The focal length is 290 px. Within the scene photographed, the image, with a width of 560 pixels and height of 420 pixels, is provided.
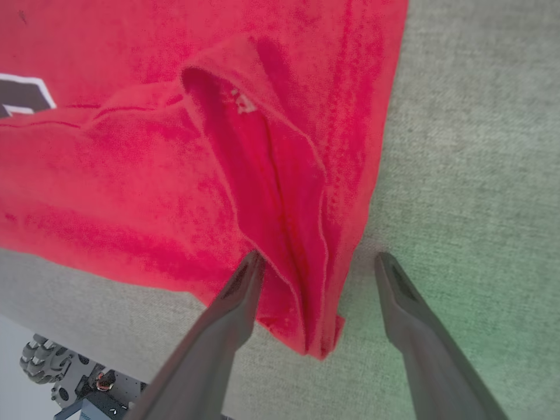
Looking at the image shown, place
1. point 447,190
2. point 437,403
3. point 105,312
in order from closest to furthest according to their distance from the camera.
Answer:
point 437,403 < point 447,190 < point 105,312

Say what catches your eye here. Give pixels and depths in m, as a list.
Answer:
- wheel (39, 356): 0.465 m
- garment (116, 174): 0.125 m

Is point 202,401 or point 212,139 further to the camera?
point 212,139

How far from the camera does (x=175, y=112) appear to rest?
10.4cm

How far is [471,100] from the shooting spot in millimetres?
75

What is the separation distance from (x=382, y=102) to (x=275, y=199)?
4.5 cm

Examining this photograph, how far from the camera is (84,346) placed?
0.186 m

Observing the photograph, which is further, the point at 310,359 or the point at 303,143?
the point at 310,359

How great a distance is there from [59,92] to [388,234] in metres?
0.145

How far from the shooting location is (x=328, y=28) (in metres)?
0.083

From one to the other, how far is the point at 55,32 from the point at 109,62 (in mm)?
30

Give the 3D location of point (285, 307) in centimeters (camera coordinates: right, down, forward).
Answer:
(0.2, 3.5, 10.5)

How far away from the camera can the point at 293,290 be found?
0.097 metres

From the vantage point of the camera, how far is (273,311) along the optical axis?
0.108 m

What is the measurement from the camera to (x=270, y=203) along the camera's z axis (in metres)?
0.097

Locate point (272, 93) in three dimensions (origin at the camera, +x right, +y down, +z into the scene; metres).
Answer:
(-0.002, -0.035, 0.088)

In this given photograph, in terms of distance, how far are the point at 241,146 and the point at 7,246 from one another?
0.159 meters

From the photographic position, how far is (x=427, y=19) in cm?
7.6
